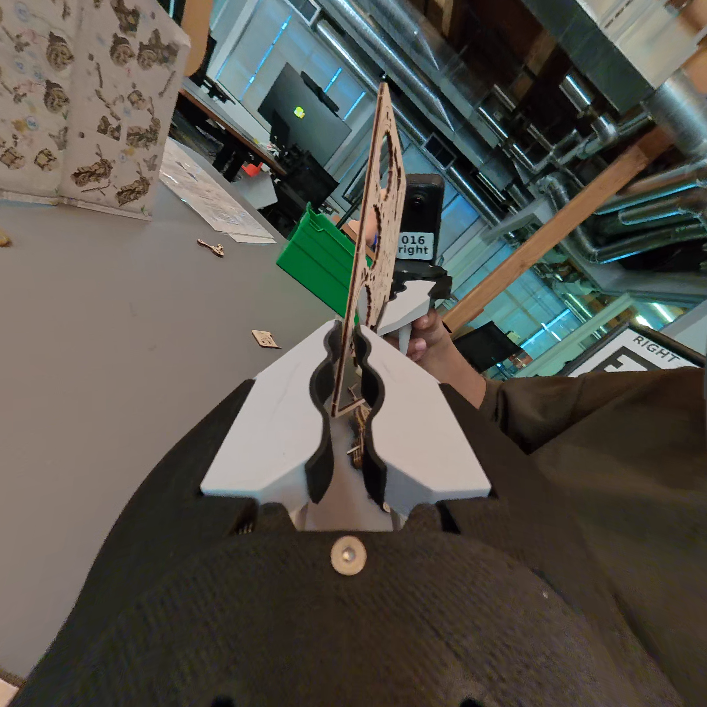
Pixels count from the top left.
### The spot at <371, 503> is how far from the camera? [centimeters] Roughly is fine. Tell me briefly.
I'd say 25 cm.

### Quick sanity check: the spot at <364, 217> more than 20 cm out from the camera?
No.

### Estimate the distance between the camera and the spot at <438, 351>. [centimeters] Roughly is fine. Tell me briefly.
About 39 cm from the camera.

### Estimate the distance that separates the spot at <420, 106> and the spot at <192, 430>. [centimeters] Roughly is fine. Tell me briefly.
Around 606 cm, point to point.

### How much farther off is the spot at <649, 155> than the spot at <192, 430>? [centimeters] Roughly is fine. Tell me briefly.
Around 219 cm, I think.

